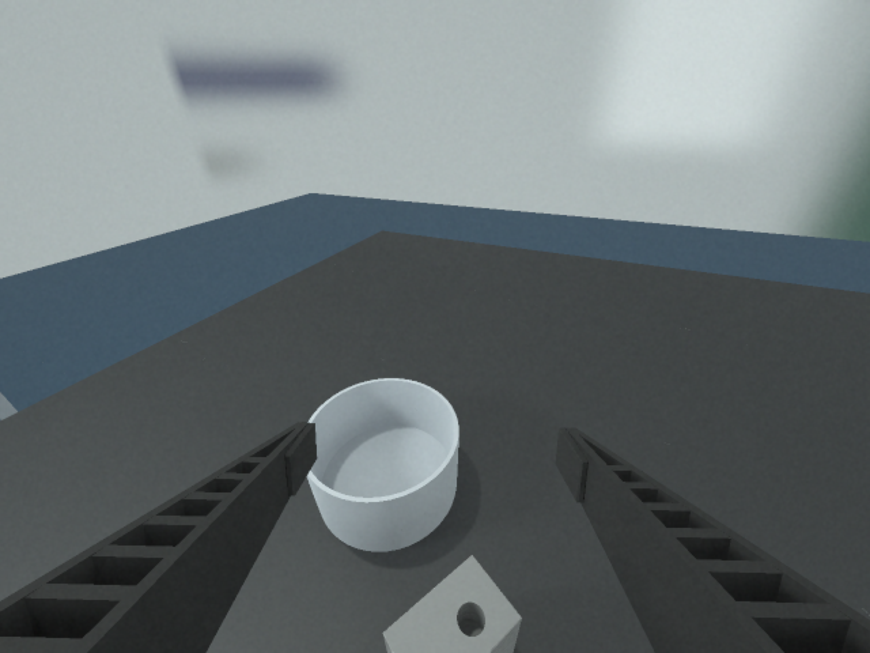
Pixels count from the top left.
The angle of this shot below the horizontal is 32 deg.
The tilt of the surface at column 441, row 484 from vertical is 1 deg.
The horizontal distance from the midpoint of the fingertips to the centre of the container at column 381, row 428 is 5.5 inches.
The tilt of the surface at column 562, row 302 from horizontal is 0 deg.
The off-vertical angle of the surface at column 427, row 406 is 1 deg.
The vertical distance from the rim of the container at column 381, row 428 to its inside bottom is 2.5 inches.
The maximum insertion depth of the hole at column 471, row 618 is 0.9 inches.
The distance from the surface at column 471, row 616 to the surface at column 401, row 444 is 7.1 inches.
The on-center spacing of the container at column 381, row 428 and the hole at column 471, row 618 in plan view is 5.9 inches.
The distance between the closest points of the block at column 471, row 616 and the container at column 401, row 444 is 2.2 inches.
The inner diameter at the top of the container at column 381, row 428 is 5.1 inches.
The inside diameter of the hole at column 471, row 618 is 0.6 inches.
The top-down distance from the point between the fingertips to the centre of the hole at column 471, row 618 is 0.6 inches.
